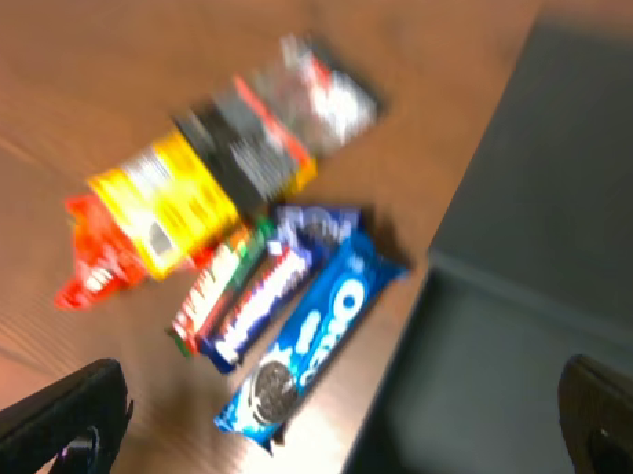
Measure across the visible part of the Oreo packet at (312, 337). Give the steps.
True size: about 16.8 cm
Edge pixels: (241, 433), (376, 252)
Size in the image = sqrt((376 - 241)^2 + (433 - 252)^2) = 226 px
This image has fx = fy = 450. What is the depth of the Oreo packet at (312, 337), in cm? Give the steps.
Depth = focal length * true size / size in the image = 450 * 16.8 / 226 = 33.5 cm
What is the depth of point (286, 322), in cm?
34.5
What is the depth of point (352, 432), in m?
0.351
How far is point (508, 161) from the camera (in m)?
0.329
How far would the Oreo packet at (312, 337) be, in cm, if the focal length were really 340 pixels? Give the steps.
Depth = focal length * true size / size in the image = 340 * 16.8 / 226 = 25.3 cm
